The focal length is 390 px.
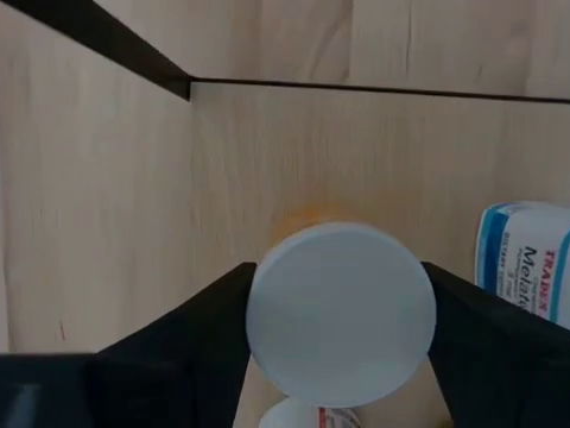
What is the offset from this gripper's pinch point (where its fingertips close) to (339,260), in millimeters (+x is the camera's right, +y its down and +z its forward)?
(-4, -10, -23)

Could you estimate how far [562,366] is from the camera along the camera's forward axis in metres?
0.053

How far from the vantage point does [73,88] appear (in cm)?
20.6

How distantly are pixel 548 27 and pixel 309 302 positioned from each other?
0.652ft

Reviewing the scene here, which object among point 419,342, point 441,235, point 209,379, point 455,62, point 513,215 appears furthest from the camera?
point 455,62

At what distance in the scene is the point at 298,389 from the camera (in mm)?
90

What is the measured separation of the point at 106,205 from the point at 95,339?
0.260 ft

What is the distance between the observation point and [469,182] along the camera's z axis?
6.20 inches

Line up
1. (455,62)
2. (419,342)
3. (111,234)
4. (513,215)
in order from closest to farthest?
(419,342)
(513,215)
(455,62)
(111,234)

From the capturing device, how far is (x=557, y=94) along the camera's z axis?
0.629 ft

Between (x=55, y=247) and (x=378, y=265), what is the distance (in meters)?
0.200

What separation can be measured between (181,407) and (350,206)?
118mm

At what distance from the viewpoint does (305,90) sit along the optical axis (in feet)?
0.510

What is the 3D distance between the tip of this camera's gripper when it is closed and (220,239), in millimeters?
73

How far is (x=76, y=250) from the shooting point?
8.61 inches

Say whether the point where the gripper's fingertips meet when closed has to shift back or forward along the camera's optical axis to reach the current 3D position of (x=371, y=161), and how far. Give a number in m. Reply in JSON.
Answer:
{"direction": "forward", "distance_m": 0.050}

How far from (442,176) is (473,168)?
0.044ft

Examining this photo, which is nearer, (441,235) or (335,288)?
(335,288)

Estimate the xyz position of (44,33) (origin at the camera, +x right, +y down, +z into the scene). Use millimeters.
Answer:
(-123, -92, 203)

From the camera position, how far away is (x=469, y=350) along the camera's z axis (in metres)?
0.076

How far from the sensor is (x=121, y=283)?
22.0cm

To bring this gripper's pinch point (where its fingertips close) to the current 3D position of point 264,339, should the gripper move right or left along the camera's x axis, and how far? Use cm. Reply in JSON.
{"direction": "left", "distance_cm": 2.0}

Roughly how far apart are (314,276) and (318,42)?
5.88 inches

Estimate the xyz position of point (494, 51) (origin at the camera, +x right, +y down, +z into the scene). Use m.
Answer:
(0.107, -0.083, 0.191)

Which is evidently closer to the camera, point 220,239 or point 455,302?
point 455,302

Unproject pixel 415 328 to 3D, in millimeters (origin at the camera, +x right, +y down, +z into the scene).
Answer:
(30, 27, 87)
